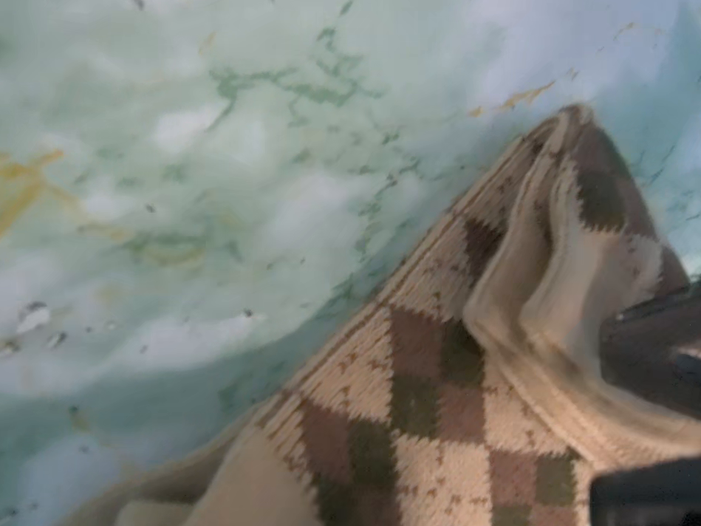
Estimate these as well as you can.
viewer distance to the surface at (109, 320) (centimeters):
9.4
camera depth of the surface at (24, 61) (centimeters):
9.1
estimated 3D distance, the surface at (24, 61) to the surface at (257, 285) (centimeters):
4.8
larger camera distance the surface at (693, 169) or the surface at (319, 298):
surface at (693, 169)
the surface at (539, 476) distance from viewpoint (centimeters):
11.1
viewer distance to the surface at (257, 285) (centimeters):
10.2
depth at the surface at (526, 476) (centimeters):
11.1
